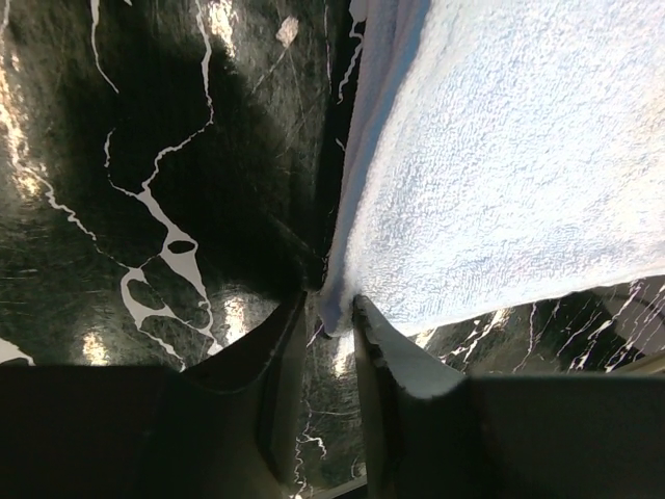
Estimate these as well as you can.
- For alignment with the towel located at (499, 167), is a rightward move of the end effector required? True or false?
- True.
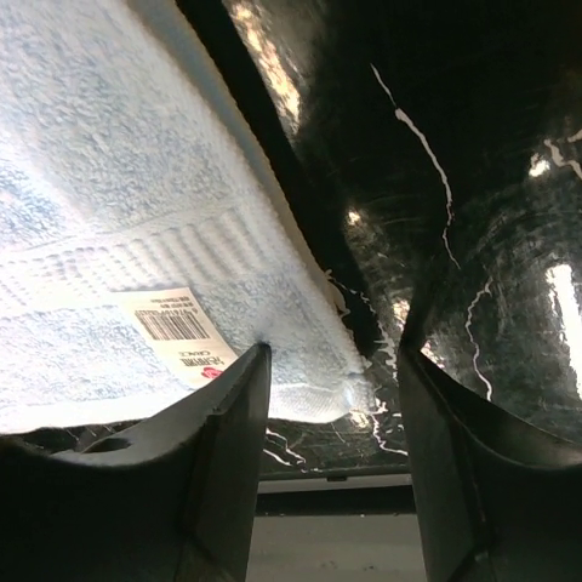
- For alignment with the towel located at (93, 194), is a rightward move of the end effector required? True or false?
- False.
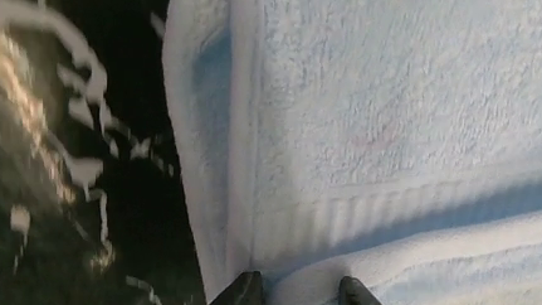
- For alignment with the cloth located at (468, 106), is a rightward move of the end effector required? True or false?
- True.
